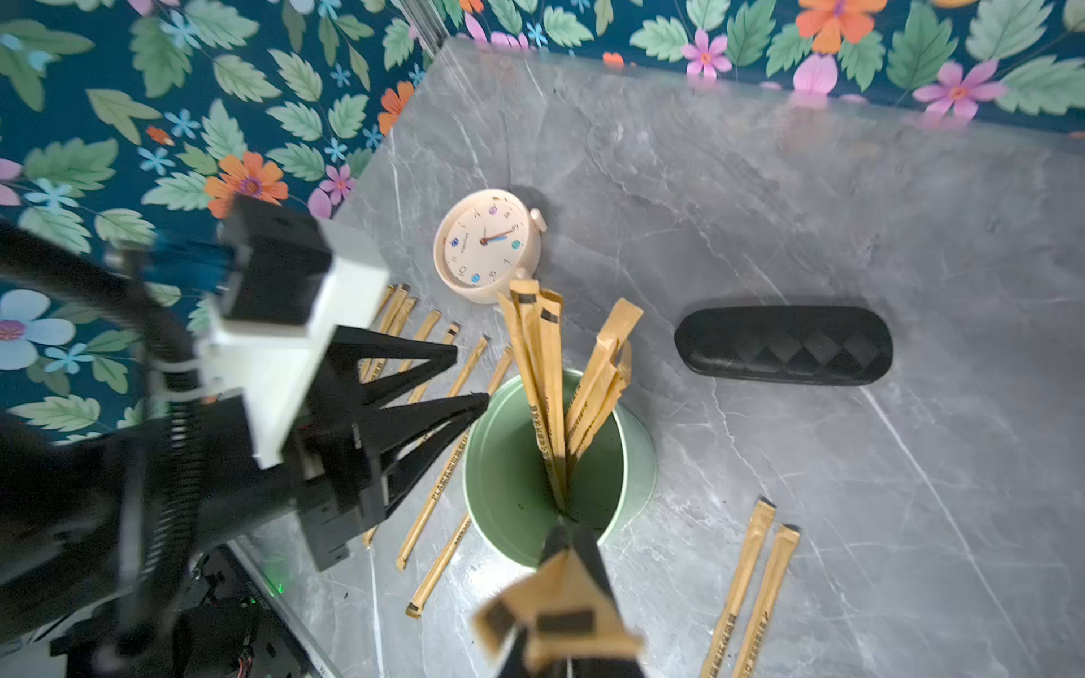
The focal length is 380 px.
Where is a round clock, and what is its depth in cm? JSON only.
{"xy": [487, 248], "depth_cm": 44.2}
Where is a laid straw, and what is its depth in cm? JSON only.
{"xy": [503, 363], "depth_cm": 42.0}
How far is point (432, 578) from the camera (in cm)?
37.1
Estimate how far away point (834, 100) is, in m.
0.400
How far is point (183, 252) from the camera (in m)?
0.113
